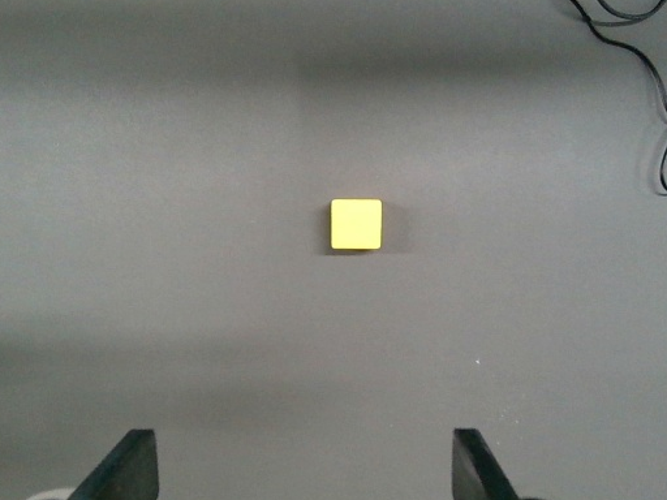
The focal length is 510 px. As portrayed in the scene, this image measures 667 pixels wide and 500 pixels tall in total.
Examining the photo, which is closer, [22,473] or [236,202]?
[236,202]

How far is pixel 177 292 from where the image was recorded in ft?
1.89

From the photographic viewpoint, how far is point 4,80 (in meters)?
0.56

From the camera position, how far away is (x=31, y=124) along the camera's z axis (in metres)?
0.56

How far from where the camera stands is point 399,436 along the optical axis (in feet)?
1.92

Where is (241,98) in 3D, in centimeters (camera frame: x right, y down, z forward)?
(-10.0, -16.5, 55.2)

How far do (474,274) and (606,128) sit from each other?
0.682ft

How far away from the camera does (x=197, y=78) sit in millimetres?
552

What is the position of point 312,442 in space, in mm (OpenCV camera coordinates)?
(-26, 228, 588)

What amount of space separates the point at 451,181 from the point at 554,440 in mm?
324

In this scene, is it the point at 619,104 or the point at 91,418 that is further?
the point at 91,418

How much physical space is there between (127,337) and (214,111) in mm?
280

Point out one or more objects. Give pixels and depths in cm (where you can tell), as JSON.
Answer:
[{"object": "yellow block", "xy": [357, 223], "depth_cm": 51.3}, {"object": "loose black cable", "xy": [645, 57]}]

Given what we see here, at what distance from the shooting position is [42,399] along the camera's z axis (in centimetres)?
59.4

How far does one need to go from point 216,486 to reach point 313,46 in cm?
52.2

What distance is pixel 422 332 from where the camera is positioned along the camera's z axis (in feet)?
1.87

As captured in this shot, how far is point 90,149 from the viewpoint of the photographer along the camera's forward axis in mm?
563
